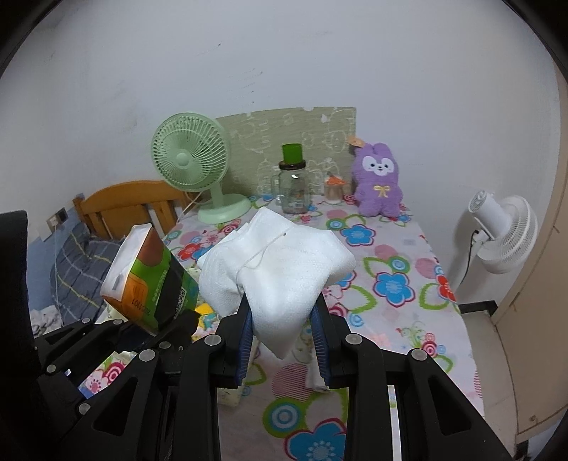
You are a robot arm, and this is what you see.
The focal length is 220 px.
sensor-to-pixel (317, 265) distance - 0.106 metres
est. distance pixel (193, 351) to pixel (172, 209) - 0.866 metres
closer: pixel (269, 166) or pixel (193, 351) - pixel (193, 351)
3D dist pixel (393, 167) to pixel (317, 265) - 0.549 metres
